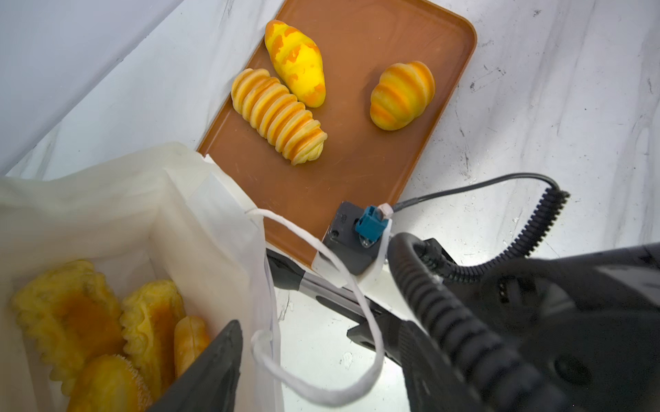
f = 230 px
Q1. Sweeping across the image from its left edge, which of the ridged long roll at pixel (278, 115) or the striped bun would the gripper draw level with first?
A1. The ridged long roll.

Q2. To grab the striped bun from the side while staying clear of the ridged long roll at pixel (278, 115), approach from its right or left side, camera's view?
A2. Right.

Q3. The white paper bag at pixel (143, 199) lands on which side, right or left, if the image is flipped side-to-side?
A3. Right.

